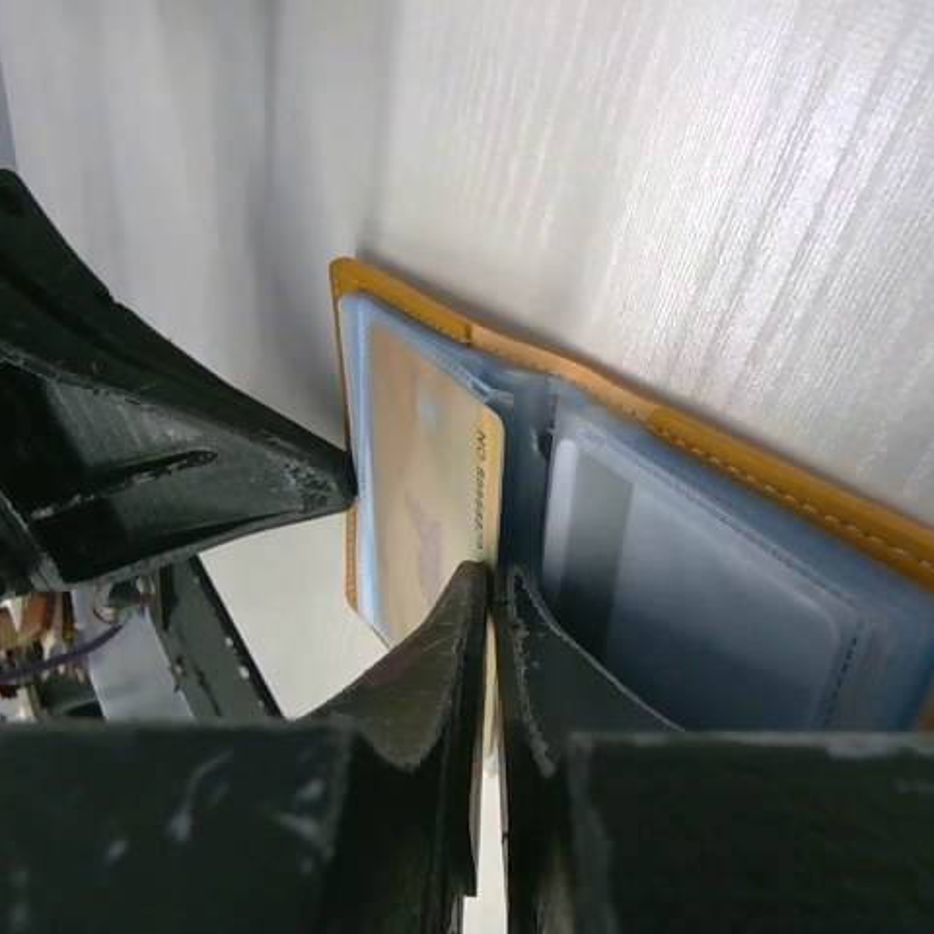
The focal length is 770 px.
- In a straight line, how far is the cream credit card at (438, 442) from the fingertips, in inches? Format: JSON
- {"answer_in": 1.1}
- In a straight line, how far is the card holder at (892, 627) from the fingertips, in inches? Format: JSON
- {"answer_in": 3.1}
